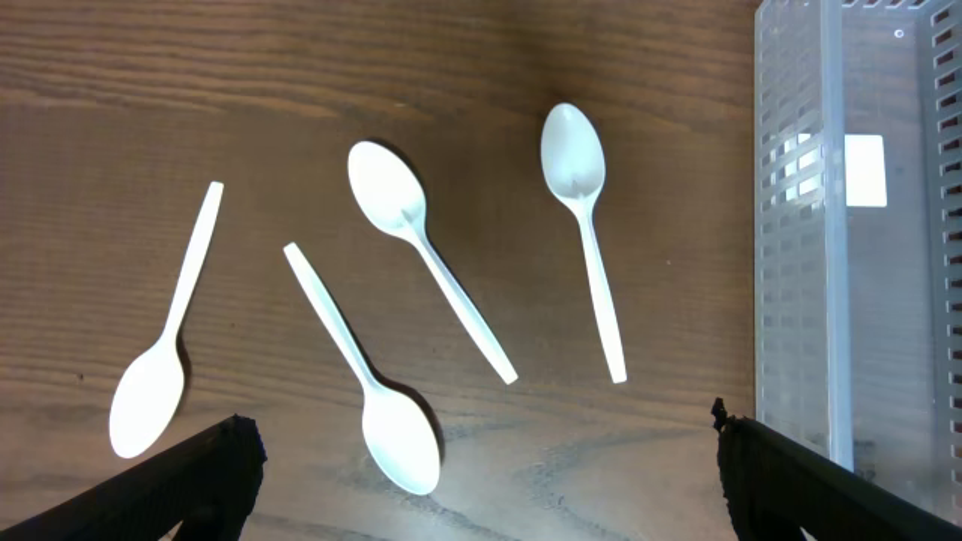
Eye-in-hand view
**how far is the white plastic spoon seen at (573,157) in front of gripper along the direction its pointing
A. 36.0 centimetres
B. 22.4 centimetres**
B

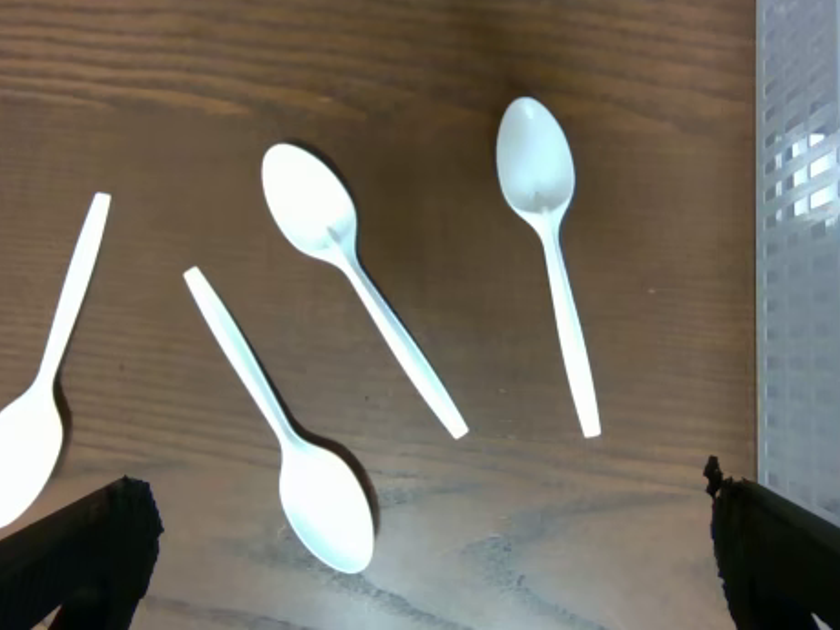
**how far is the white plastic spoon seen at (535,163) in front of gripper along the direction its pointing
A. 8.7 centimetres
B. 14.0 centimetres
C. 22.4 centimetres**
C

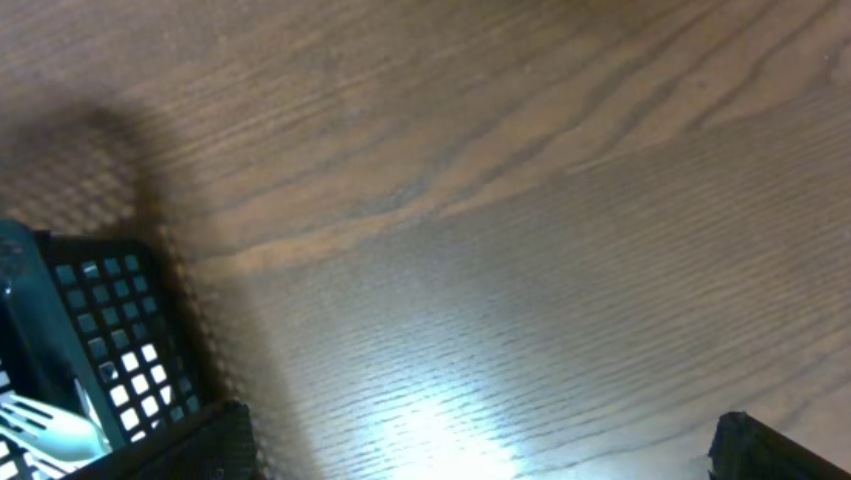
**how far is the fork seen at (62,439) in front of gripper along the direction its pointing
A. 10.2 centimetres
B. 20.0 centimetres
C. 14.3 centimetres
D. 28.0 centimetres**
C

